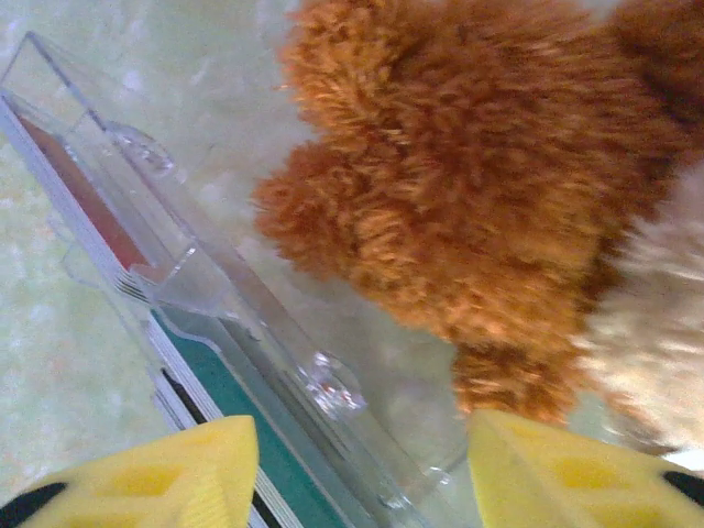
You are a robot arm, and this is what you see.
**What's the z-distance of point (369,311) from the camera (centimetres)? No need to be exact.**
about 20 centimetres

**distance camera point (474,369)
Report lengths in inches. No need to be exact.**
about 6 inches

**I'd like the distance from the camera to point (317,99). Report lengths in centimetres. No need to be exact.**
about 11 centimetres

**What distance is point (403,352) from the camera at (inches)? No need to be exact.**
about 7 inches

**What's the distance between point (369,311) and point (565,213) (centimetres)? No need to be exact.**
about 11 centimetres

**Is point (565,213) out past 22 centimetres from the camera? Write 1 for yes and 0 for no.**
0

